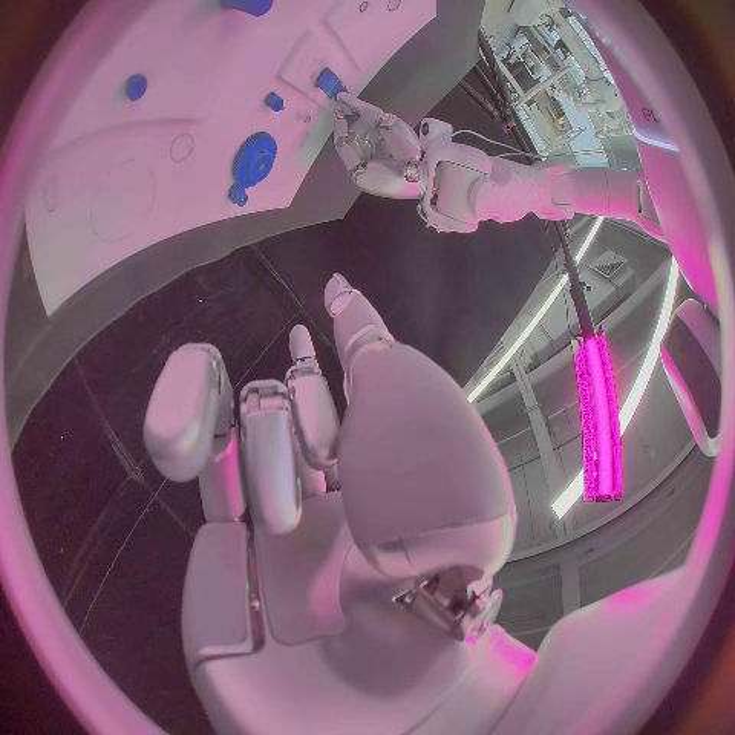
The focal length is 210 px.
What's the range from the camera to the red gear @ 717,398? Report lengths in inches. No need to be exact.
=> not in frame
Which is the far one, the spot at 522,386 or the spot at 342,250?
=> spot at 522,386
